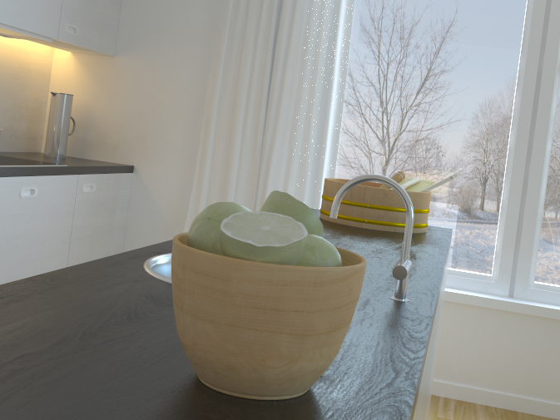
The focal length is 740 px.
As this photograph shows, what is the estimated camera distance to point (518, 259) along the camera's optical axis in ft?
12.3

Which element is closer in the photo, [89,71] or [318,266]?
[318,266]

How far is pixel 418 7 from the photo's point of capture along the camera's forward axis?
3.83 m

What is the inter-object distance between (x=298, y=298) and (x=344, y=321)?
74mm

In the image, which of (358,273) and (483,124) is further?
(483,124)

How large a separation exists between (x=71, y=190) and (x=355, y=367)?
9.54ft

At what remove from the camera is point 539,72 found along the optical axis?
12.2 ft

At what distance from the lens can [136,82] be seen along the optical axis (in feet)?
13.6

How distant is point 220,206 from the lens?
782mm

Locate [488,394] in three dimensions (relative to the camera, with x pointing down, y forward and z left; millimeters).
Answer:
(928, 3771, -1050)

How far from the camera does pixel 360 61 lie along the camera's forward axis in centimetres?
392

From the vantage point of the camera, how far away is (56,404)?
673mm

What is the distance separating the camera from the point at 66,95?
4.04m

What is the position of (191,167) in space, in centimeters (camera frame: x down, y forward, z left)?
(-24, 410, 49)

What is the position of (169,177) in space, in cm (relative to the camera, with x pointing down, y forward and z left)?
(-18, 414, 62)

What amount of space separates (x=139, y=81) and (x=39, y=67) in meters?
0.57

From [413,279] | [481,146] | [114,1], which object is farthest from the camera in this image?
[114,1]

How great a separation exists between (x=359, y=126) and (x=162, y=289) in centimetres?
290

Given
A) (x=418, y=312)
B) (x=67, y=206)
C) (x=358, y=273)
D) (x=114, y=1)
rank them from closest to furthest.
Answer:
(x=358, y=273)
(x=418, y=312)
(x=67, y=206)
(x=114, y=1)

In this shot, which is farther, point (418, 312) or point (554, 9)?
point (554, 9)

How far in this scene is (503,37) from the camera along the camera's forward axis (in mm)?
3731

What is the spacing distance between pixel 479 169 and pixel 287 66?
114cm

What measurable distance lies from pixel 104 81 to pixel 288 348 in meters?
3.73
